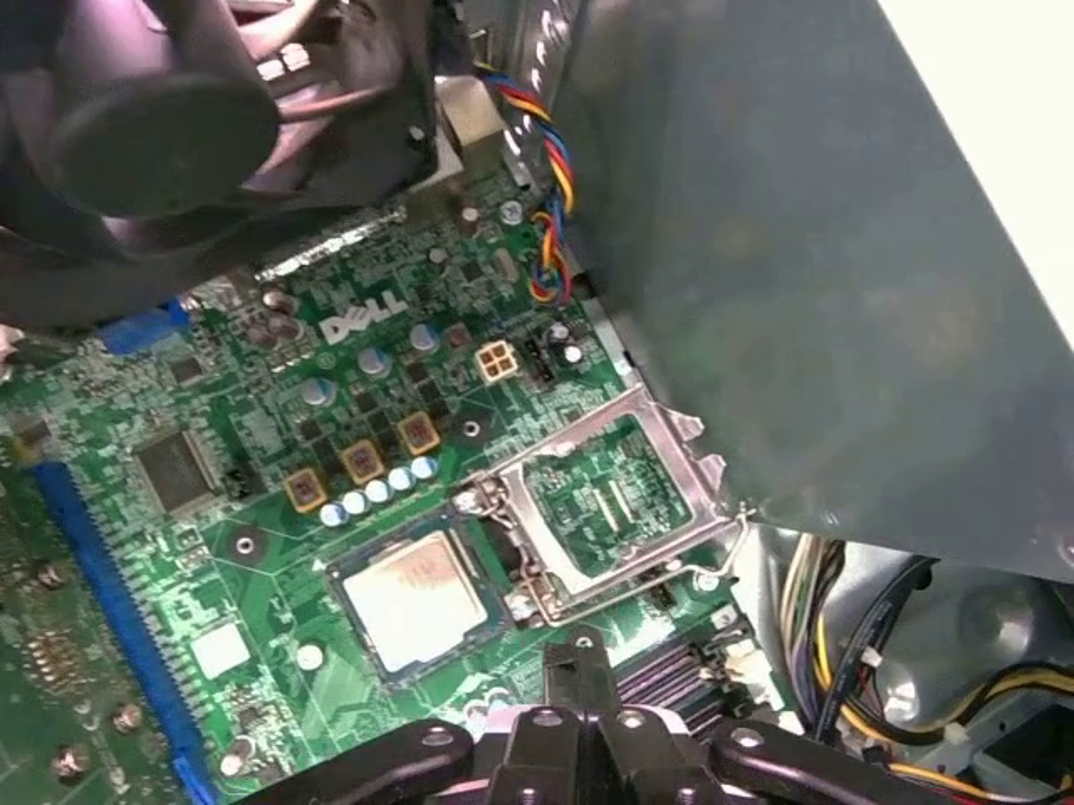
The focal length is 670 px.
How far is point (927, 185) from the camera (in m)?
0.082
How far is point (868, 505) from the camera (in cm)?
13.0
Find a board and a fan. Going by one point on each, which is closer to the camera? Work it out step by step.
Board: at (265, 393), depth ≈ 20.1 cm
Fan: at (158, 163), depth ≈ 10.7 cm
Depths: 10.7 < 20.1
Closer: fan
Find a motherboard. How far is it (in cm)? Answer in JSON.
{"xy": [311, 502], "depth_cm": 19.3}
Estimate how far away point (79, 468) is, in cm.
19.3
